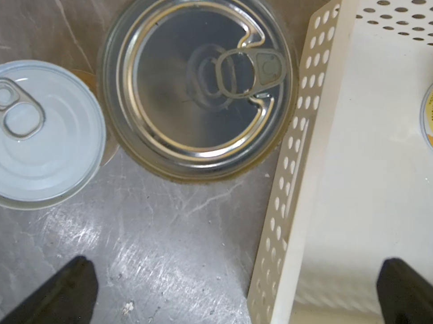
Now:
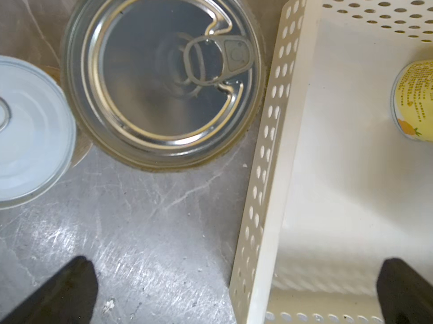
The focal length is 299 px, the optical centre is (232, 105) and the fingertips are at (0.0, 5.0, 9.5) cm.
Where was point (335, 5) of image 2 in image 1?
[365, 15]
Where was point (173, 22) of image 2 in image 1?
[206, 35]
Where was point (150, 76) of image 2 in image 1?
[182, 87]
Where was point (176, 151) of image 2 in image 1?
[204, 163]
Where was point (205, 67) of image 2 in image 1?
[237, 80]
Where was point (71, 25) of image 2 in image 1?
[108, 35]
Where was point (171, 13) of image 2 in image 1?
[205, 25]
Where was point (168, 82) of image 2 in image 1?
[199, 94]
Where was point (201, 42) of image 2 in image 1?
[234, 55]
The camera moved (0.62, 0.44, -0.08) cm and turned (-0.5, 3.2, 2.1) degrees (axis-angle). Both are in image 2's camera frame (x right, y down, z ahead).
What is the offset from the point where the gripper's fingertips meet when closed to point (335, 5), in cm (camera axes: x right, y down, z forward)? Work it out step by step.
Same point in image 1: (365, 15)
Lens distortion: small
With the camera's turn undone = (365, 15) rotated by (0.5, -3.2, -2.1) degrees = (342, 10)
Disparity in x = 342 - 335 = 7 px, too small to triangulate
Estimated depth: about 23.4 cm
Right of the camera: about 8.1 cm
Down from the camera: about -7.4 cm
Offset = (right, down, depth) - fingertips = (8.1, -7.4, 23.4) - (0.0, 5.0, 9.5) = (8.1, -12.4, 13.9) cm
Between the fingers? no
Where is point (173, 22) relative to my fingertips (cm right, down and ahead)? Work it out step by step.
Same point in image 1: (206, 35)
Lens distortion: small
With the camera's turn undone = (206, 35) rotated by (0.5, -3.2, -2.1) degrees = (186, 33)
Disparity in x = 186 - 173 = 13 px
Pixels from centre = 186 - 232 = -46 px
Depth = (focal length * move right - pixels from centre * move ahead) / disparity = (299 * 0.62 - (-46) * (-0.08)) / 13 = (185.38 - 3.68) / 13 = 181.7 / 13 = 14.0 cm
Right of the camera: about -2.7 cm
Down from the camera: about -3.6 cm
Offset = (right, down, depth) - fingertips = (-2.7, -3.6, 14.0) - (0.0, 5.0, 9.5) = (-2.7, -8.6, 4.5) cm
Between the fingers? no
